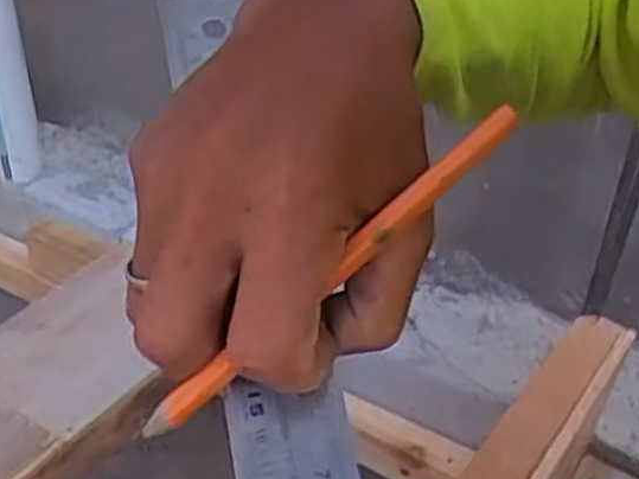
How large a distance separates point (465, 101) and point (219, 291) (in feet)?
0.503

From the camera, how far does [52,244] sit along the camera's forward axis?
4.241ft

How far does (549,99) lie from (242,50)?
0.532 ft

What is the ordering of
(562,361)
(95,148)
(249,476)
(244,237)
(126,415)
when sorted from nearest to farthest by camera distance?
(244,237) → (249,476) → (562,361) → (126,415) → (95,148)

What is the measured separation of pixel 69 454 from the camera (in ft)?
3.232

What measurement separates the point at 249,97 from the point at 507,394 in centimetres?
89.4

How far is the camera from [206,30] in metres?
0.325

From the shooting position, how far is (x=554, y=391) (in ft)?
2.639

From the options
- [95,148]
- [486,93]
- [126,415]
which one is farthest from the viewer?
[95,148]

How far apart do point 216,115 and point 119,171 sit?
3.892ft

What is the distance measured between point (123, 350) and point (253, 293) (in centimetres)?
90.0

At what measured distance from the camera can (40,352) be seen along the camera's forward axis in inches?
42.86

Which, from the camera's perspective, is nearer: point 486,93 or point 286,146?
point 286,146

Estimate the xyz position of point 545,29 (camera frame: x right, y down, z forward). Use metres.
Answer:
(0.092, -0.085, 0.368)

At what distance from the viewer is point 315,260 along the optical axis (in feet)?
0.768

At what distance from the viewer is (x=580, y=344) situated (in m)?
0.867

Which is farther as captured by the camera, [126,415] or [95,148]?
[95,148]

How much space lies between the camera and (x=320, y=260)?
23.5cm

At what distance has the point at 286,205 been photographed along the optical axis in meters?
0.231

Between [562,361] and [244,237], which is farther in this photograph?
[562,361]

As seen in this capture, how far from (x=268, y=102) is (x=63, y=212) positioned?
1.140 meters

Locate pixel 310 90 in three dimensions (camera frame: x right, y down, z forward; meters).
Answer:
(-0.003, -0.043, 0.263)

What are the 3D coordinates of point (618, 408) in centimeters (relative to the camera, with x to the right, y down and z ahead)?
(34.8, 19.7, 104.9)
